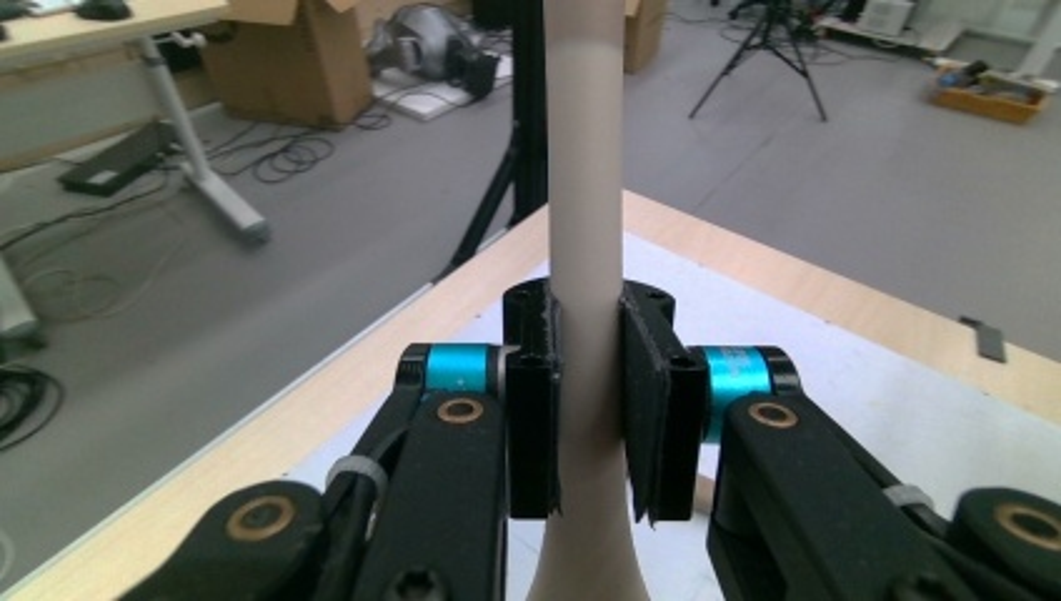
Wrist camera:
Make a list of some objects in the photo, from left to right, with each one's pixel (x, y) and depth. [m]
- black cable: [31, 399], 1.175 m
- black plastic part: [261, 542], 0.063 m
- cardboard box: [276, 61], 1.920 m
- black cable: [296, 154], 1.940 m
- white desk: [316, 409], 0.427 m
- black plastic part: [441, 522], 0.062 m
- cardboard box: [994, 106], 2.266 m

